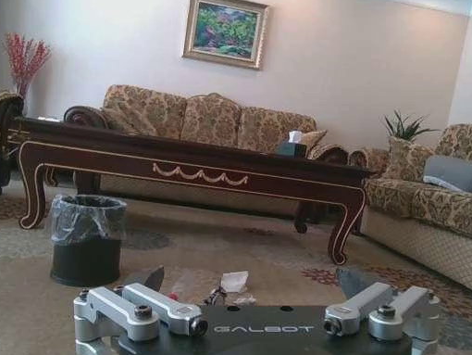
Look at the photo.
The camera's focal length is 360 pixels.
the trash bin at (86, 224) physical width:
21.5 cm.
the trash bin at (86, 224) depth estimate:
112.5 cm.
